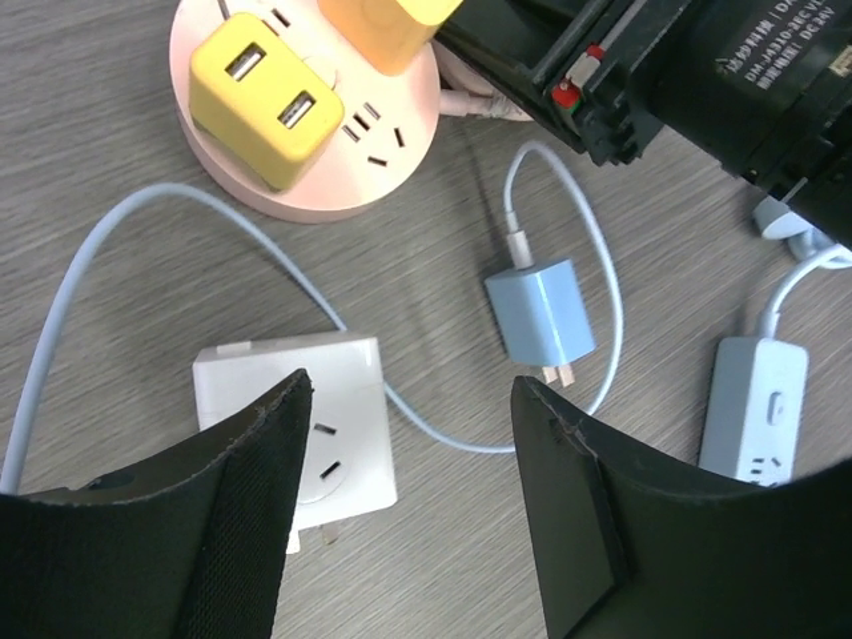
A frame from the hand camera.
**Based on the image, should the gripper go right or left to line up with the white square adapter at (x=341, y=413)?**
left

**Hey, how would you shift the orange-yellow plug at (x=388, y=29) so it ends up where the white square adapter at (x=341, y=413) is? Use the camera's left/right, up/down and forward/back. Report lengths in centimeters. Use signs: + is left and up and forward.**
(+1.4, -13.1, -1.0)

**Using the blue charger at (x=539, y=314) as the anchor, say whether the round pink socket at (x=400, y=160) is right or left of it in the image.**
left

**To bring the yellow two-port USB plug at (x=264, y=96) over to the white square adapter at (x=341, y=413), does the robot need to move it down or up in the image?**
down

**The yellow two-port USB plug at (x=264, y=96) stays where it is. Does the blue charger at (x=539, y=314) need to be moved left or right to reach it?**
left

